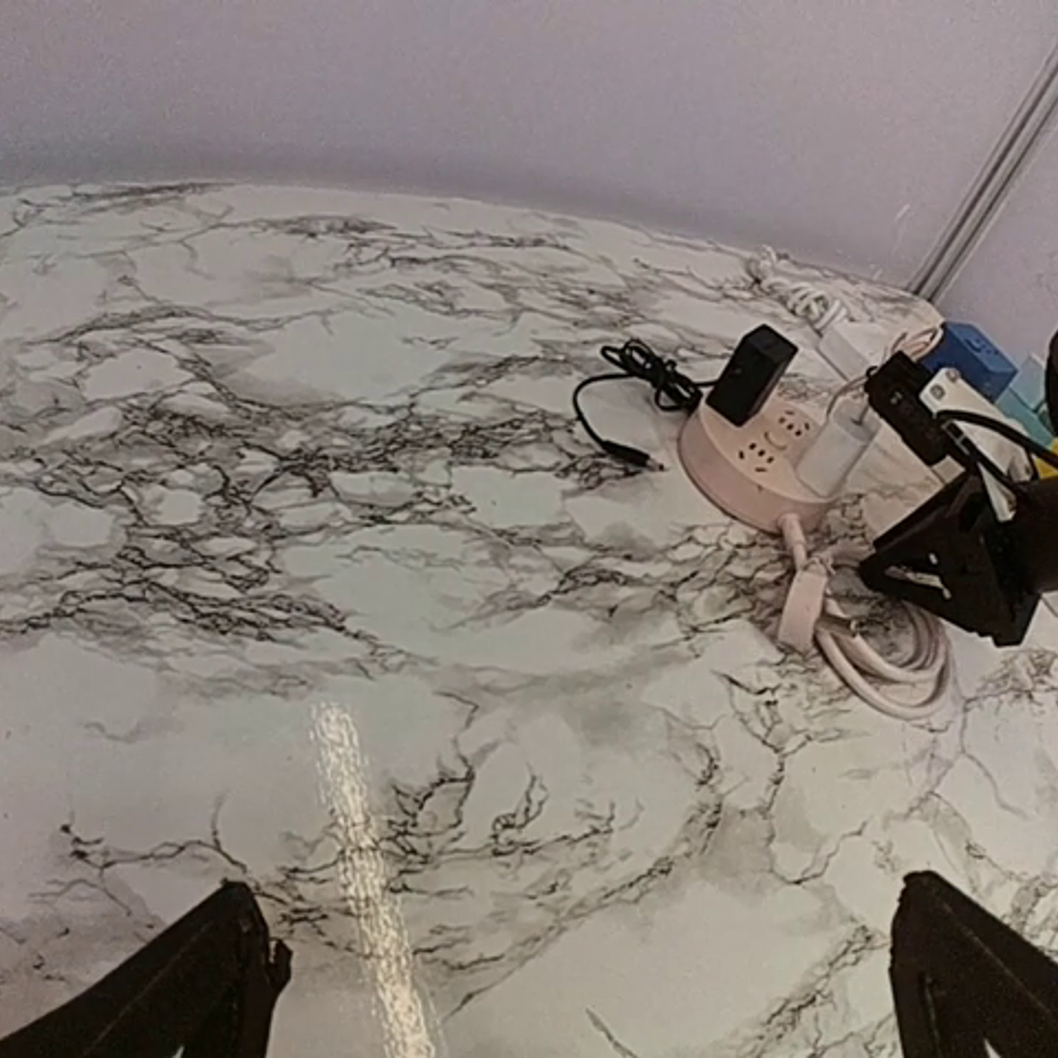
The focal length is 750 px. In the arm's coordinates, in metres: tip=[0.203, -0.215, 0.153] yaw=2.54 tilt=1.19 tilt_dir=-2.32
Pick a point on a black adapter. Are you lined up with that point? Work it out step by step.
Black adapter: pixel (763, 353)
Spot straight below the gripper: (422, 1019)
Offset right in the picture: about 0.138 m
Offset up in the picture: about 0.317 m
Picture right, in the arm's axes = (cos(yaw), sin(yaw)) = (cos(2.54), sin(2.54)) = (-0.824, 0.566)
Picture up, in the arm's axes = (-sin(yaw), cos(yaw)) = (-0.566, -0.824)
Move = offset right * picture right + offset up * picture up = 0.138 * (-0.824, 0.566) + 0.317 * (-0.566, -0.824) = (-0.293, -0.183) m
New position = tip + move = (0.203, -0.215) + (-0.293, -0.183) = (-0.090, -0.398) m
Length of the move = sqrt((-0.293)^2 + (-0.183)^2) = 0.345 m
Lined up (within 0.02 m)? 0.345 >= 0.02, so no
